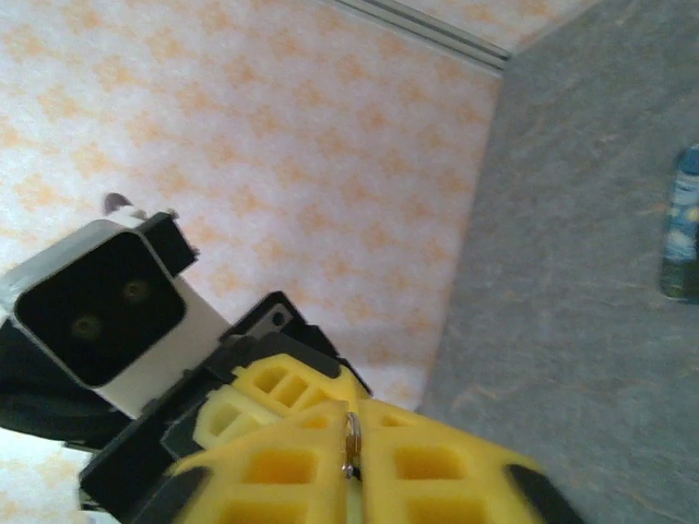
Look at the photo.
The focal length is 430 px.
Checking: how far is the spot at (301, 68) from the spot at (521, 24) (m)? 0.394
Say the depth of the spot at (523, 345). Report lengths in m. 0.582
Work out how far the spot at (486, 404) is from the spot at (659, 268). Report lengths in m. 0.310
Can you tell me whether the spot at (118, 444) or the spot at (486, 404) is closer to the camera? spot at (118, 444)
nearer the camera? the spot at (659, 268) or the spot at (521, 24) spot at (659, 268)
